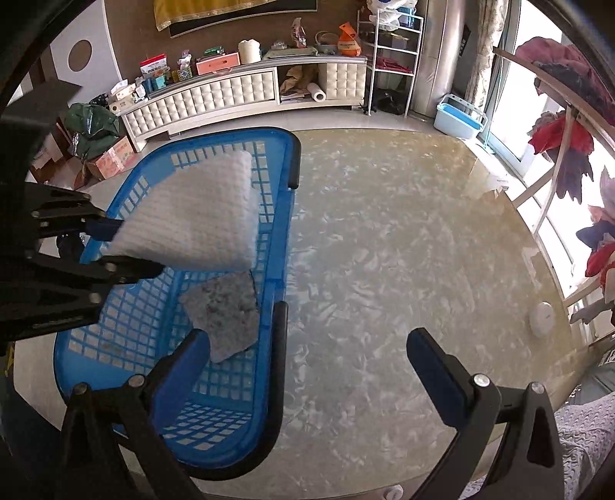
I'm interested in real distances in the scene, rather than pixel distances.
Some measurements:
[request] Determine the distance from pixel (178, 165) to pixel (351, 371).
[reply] 27.2cm
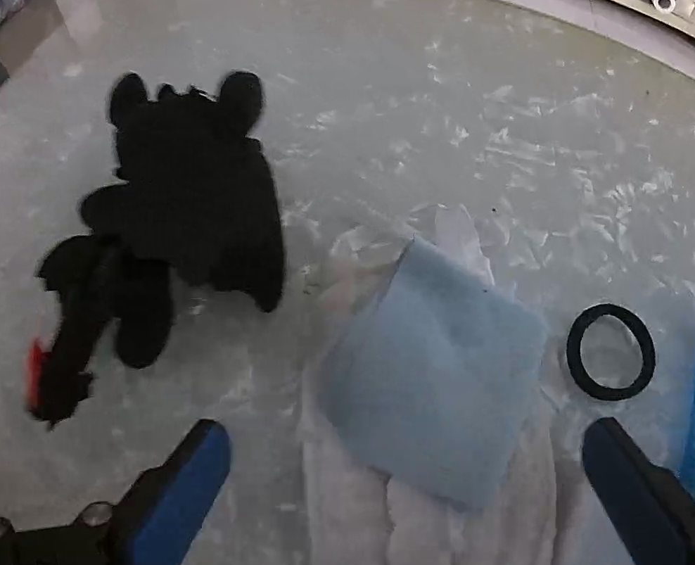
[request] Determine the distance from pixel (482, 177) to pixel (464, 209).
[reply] 2.3cm
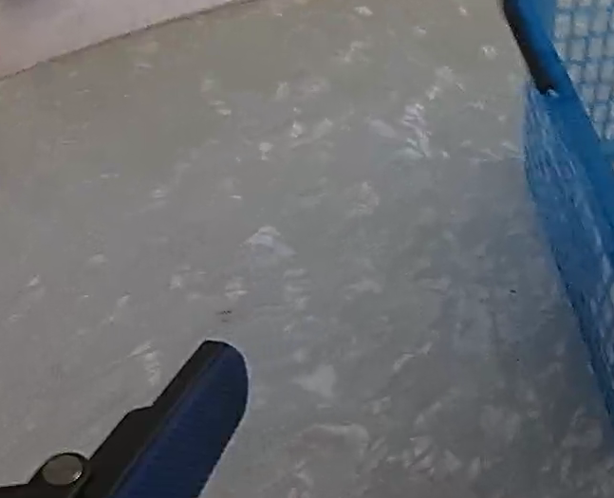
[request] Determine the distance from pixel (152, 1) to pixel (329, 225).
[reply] 111.8cm
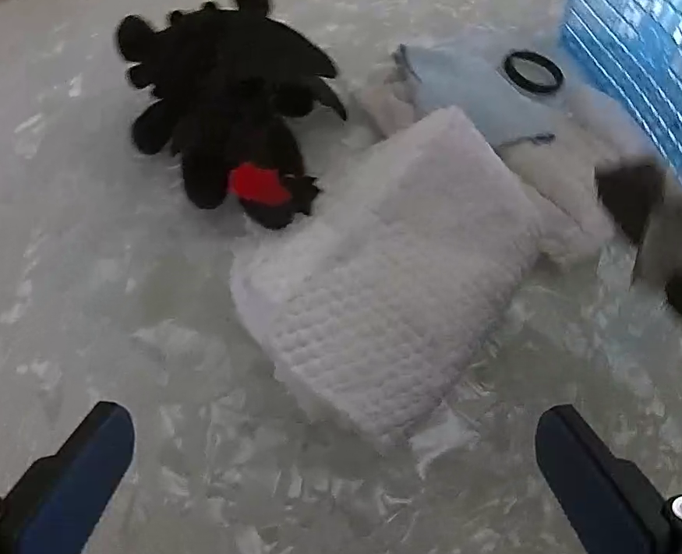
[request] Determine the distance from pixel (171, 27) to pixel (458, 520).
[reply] 25.4cm
